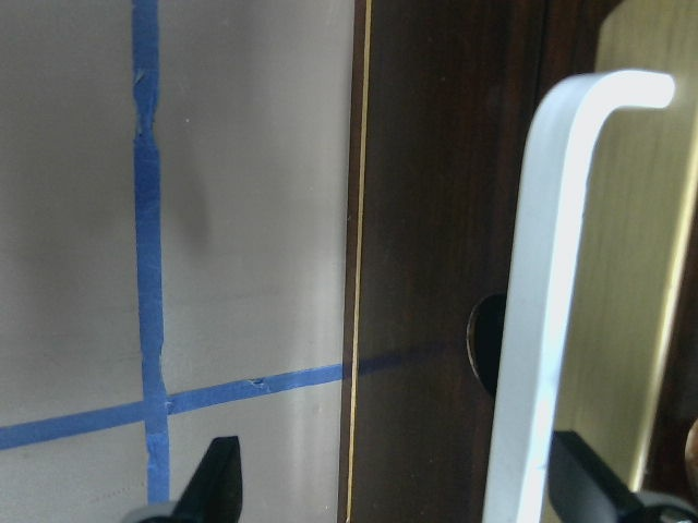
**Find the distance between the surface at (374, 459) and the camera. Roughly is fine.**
I'd estimate 26 cm.

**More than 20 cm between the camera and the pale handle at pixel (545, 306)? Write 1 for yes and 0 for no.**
0

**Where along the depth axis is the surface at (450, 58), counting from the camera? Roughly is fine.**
Depth: 19 cm.

